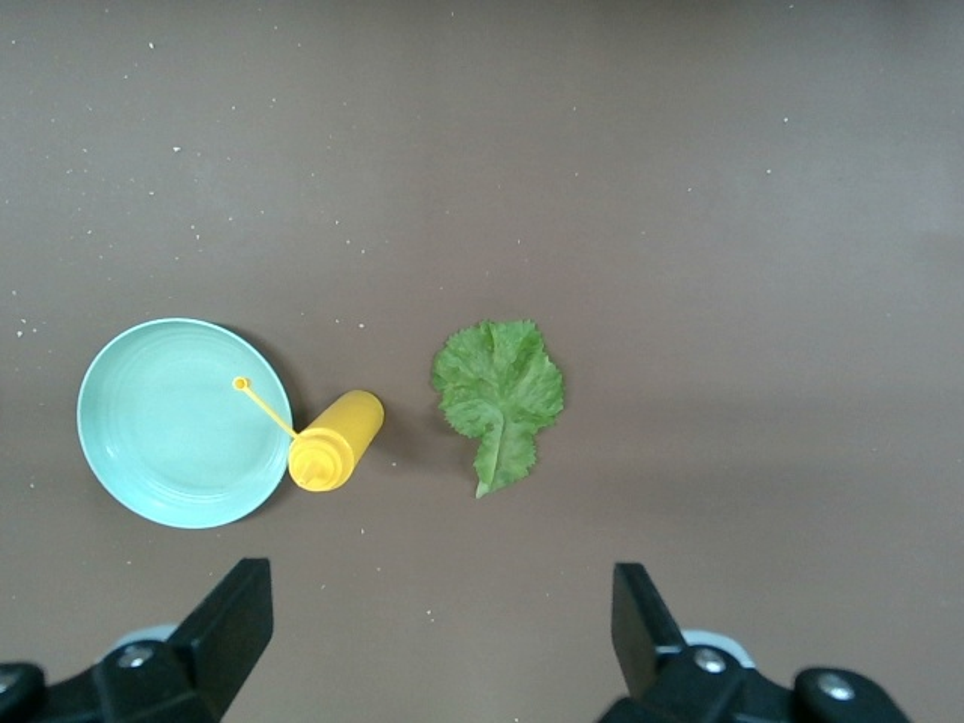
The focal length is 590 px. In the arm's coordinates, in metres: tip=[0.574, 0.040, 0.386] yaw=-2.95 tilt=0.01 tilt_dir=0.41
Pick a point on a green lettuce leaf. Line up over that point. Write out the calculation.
Green lettuce leaf: pixel (500, 396)
Where the gripper would land: (475, 380)
Offset right in the picture: about 0.023 m
Offset up in the picture: about -0.016 m
Picture right, in the arm's axes = (cos(yaw), sin(yaw)) = (cos(-2.95), sin(-2.95)) = (-0.982, -0.190)
Picture up, in the arm's axes = (-sin(yaw), cos(yaw)) = (0.190, -0.982)
Move = offset right * picture right + offset up * picture up = 0.023 * (-0.982, -0.190) + (-0.016) * (0.190, -0.982) = (-0.026, 0.011) m
New position = tip + move = (0.574, 0.040) + (-0.026, 0.011) = (0.548, 0.051) m
Length of the move = sqrt((-0.026)^2 + 0.011^2) = 0.028 m
Lined up before moving (within 0.02 m)? 0.028 >= 0.02, so no
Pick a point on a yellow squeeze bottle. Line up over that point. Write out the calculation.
Yellow squeeze bottle: pixel (339, 442)
Where the gripper would land: (475, 380)
Offset right in the picture: about -0.094 m
Offset up in the picture: about -0.023 m
Picture right, in the arm's axes = (cos(yaw), sin(yaw)) = (cos(-2.95), sin(-2.95)) = (-0.982, -0.190)
Picture up, in the arm's axes = (-sin(yaw), cos(yaw)) = (0.190, -0.982)
Move = offset right * picture right + offset up * picture up = -0.094 * (-0.982, -0.190) + (-0.023) * (0.190, -0.982) = (0.088, 0.040) m
New position = tip + move = (0.574, 0.040) + (0.088, 0.040) = (0.662, 0.080) m
Length of the move = sqrt(0.088^2 + 0.040^2) = 0.097 m
Lined up before moving (within 0.02 m)? 0.097 >= 0.02, so no
